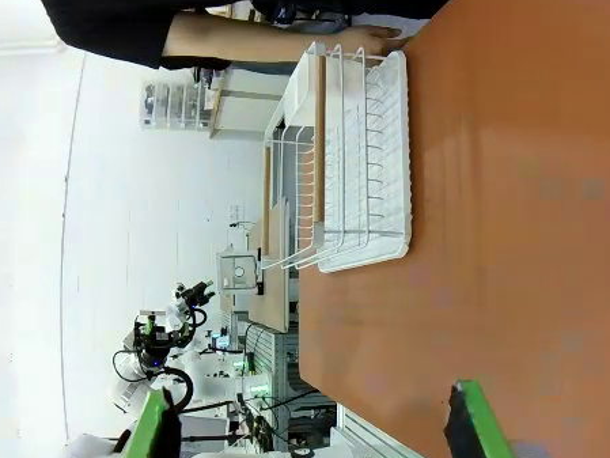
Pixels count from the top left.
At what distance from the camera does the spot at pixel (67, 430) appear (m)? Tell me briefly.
The depth is 2.84 m.
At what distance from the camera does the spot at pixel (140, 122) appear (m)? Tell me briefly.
The depth is 3.30 m.
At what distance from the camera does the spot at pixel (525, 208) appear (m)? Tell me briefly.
The depth is 0.47 m.
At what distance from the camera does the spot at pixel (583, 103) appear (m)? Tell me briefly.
The depth is 0.38 m.
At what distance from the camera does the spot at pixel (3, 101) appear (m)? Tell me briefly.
The depth is 3.07 m.
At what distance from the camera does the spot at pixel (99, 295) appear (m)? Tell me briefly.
The depth is 3.06 m.
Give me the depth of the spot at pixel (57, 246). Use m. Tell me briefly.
3.03 m from the camera.
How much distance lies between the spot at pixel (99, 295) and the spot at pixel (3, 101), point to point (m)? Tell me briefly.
I get 1.63 m.
